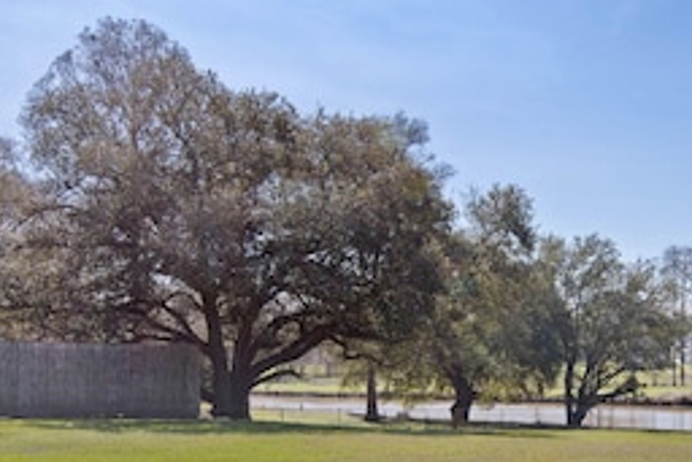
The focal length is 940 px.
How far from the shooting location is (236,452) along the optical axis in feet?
46.4

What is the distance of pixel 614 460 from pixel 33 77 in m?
17.6

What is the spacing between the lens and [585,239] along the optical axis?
28033mm

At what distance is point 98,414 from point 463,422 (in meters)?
9.67

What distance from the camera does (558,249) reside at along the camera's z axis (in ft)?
92.4

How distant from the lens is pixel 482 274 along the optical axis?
2681cm

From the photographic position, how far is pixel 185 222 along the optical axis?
22.2 m

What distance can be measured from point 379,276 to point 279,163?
358cm

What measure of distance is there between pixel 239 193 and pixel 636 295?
40.4ft

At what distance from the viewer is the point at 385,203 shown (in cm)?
2278

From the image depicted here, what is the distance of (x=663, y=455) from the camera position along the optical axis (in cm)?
1467

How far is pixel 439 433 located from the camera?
20.2m

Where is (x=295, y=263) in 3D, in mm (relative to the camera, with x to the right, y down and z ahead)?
(-1090, 809, 22629)

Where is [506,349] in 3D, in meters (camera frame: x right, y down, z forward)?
(4.68, 3.44, 26.83)

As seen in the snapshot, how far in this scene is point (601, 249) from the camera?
27.8m

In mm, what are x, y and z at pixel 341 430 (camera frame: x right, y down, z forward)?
(-63, 4238, 19834)
